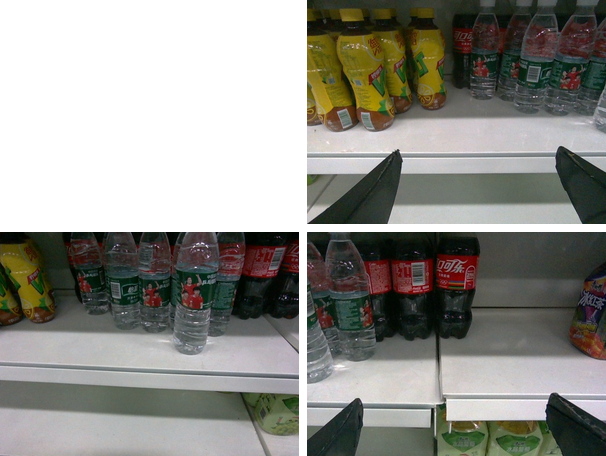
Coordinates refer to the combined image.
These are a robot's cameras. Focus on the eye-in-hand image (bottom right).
Query: fingertips to the purple snack bag at (589, 315) under 40 inches?
Result: yes
